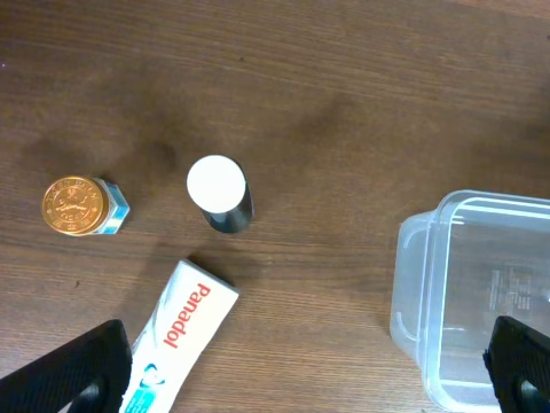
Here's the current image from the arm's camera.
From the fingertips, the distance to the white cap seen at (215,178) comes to 12.5 centimetres.
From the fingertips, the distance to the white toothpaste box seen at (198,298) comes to 19.4 centimetres.
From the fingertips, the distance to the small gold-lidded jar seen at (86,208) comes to 21.2 centimetres.
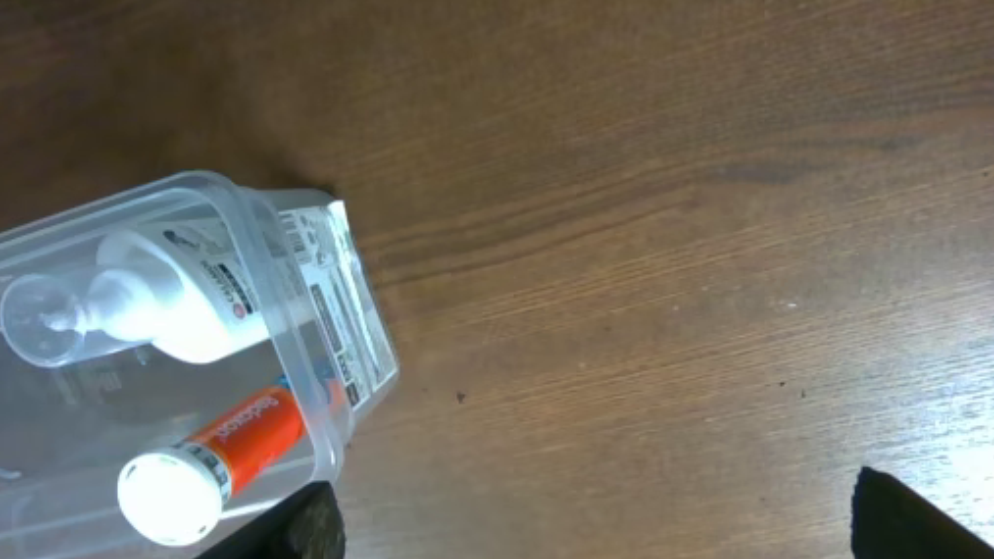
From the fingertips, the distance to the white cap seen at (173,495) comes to 17.0 centimetres.
